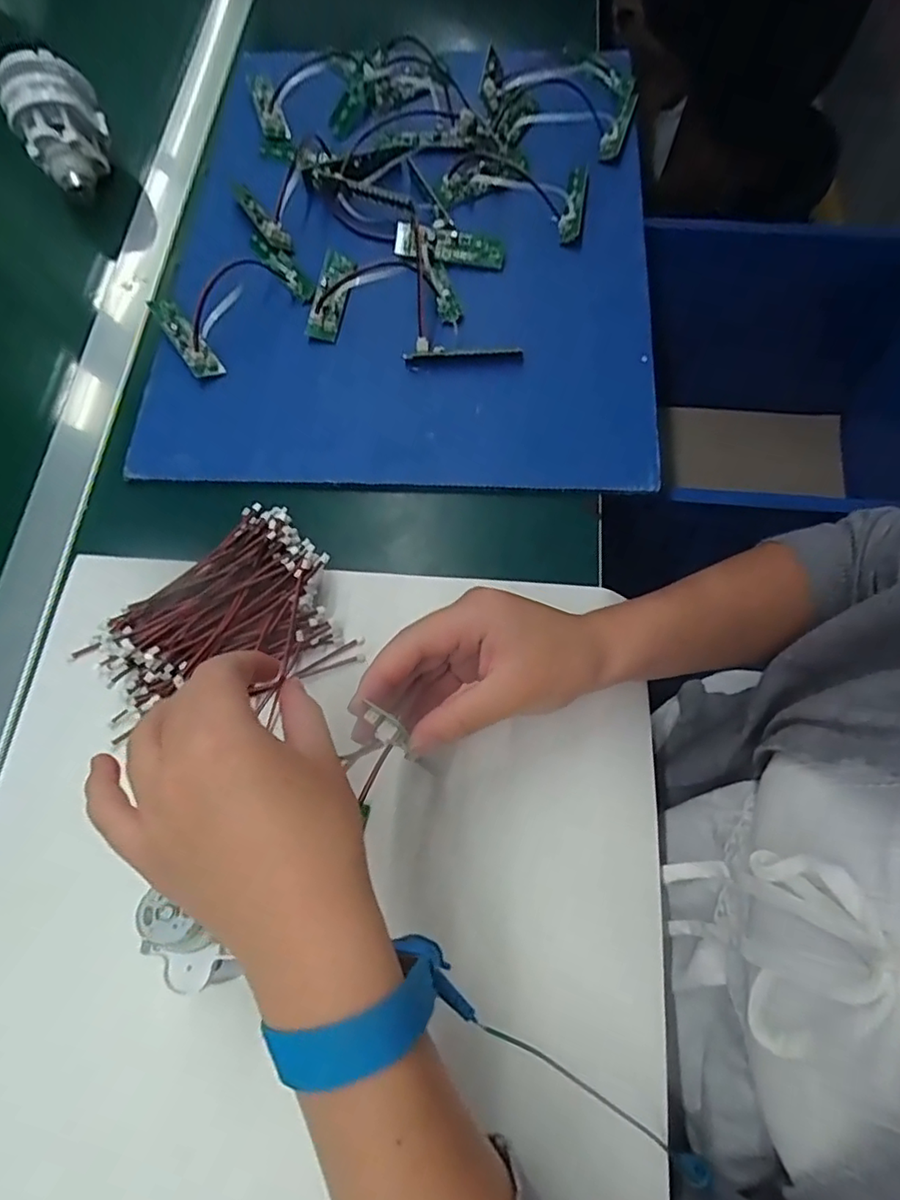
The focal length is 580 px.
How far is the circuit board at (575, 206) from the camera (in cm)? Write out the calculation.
Edges: (579, 168), (566, 247)
Real span ≈ 6.3 cm
Span in the image = sqrt((579 - 566)^2 + (247 - 168)^2) = 80 px
Depth = focal length * real span / span in the image = 580 * 6.3 / 80 = 45.7 cm
